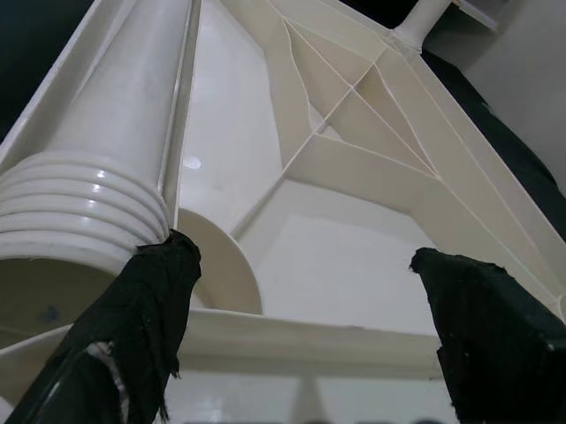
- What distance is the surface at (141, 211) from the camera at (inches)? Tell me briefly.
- Its depth is about 3.6 in.
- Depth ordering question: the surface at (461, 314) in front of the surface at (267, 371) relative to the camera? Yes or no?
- yes
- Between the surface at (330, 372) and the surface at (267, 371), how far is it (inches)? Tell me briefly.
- It comes to 1.3 in.
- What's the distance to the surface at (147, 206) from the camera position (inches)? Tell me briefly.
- 3.6 in from the camera.
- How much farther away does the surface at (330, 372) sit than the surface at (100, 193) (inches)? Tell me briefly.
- 3.2 in behind.
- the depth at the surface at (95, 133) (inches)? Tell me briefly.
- That's 4.2 in.
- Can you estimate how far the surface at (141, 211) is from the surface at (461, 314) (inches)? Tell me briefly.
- Just about 3.1 in.
